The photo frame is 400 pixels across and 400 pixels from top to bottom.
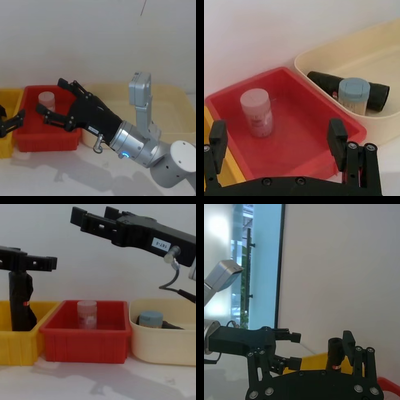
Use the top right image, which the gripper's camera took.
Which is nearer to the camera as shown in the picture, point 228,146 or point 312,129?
point 228,146

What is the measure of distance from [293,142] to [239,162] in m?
0.135

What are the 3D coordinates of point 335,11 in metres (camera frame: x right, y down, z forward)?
(0.074, -0.196, 0.557)

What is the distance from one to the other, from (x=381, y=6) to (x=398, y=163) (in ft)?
1.430

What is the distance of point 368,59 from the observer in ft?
2.089

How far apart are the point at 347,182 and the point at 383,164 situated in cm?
28.2

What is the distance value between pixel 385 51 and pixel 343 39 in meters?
0.149

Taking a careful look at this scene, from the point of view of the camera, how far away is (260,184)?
4.39 inches

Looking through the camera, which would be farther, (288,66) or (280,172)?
(288,66)

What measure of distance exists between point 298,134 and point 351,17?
1.086 feet

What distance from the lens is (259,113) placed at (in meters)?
0.400

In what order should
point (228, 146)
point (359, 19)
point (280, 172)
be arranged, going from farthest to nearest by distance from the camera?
point (359, 19), point (280, 172), point (228, 146)

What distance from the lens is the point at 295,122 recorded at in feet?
1.538

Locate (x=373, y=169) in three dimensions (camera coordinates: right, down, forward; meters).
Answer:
(0.041, 0.041, 0.140)

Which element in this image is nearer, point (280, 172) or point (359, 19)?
point (280, 172)

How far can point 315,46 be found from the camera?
57.0 centimetres

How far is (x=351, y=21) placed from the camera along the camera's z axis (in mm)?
604

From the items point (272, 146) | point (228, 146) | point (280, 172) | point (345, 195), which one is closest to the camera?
point (345, 195)

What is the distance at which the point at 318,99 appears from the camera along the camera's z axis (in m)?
0.415

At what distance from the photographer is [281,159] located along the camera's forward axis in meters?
0.401

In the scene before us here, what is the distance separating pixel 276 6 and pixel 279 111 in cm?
20.8

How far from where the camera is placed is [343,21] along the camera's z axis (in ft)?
1.935

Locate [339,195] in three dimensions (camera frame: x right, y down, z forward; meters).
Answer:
(0.017, 0.045, 0.110)
